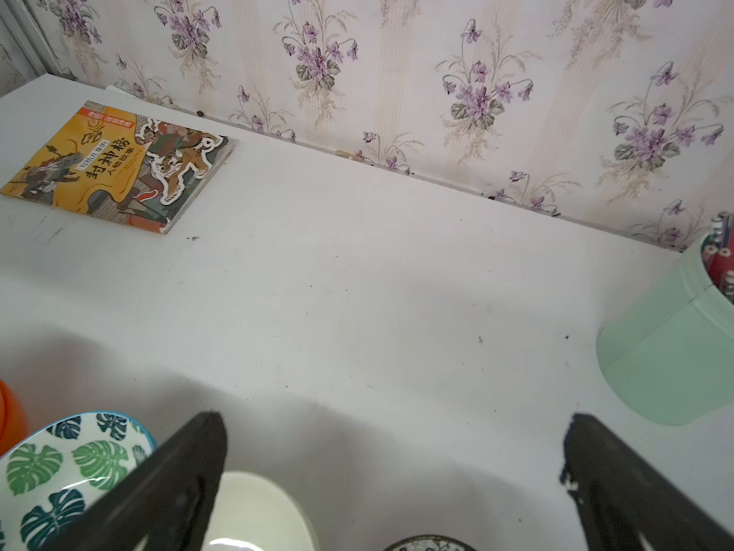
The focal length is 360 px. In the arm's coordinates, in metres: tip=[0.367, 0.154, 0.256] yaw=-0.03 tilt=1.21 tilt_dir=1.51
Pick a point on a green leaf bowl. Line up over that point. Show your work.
Green leaf bowl: at (61, 469)
Where the gripper would land: (364, 530)
Offset right in the picture ≈ -0.224 m
Offset up in the picture ≈ 0.026 m
Picture right, in the arm's axes = (cos(yaw), sin(yaw)) = (cos(-0.03), sin(-0.03)) = (1.000, -0.030)
Picture up, in the arm's axes = (-sin(yaw), cos(yaw)) = (0.030, 1.000)
Move = offset right · picture right + offset up · picture up = -0.224 · (1.000, -0.030) + 0.026 · (0.030, 1.000) = (-0.223, 0.033) m
New position = tip + move = (0.367, 0.154) + (-0.223, 0.033) = (0.144, 0.187) m
Length of the move = √((-0.223)² + 0.033²) = 0.225 m
Lined up already (within 0.02 m)? 0.225 ≥ 0.02, so no
